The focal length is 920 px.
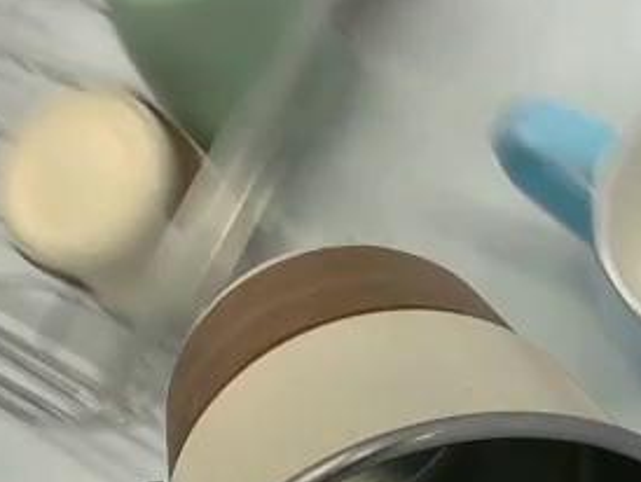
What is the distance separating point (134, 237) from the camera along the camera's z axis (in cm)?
29.4

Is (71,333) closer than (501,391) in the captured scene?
No

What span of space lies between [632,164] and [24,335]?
0.909 ft

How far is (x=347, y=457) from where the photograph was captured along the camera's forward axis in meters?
0.105

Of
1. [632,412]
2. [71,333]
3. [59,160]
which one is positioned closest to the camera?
[59,160]

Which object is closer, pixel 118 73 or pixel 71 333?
pixel 71 333

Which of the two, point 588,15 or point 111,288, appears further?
point 588,15

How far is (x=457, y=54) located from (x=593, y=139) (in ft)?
0.454

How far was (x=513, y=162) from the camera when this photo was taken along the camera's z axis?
0.300 meters

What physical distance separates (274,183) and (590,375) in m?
0.145

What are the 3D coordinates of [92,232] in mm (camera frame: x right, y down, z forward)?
(-74, -3, 295)

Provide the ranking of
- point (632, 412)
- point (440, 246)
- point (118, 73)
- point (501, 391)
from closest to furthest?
point (501, 391) < point (632, 412) < point (440, 246) < point (118, 73)

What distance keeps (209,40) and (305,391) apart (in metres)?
0.205

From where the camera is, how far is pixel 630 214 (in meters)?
0.267

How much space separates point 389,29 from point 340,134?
50 millimetres

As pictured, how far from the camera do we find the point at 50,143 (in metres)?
0.308

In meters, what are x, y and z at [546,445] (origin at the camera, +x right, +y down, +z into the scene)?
(0.038, 0.035, 0.159)

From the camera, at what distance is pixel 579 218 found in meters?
0.312

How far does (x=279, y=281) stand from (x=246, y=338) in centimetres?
1.5

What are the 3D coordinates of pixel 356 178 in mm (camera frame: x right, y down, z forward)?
(14, -25, 398)

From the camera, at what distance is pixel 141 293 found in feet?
1.049

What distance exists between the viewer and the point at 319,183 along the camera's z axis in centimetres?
40.2

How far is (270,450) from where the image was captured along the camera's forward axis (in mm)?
113
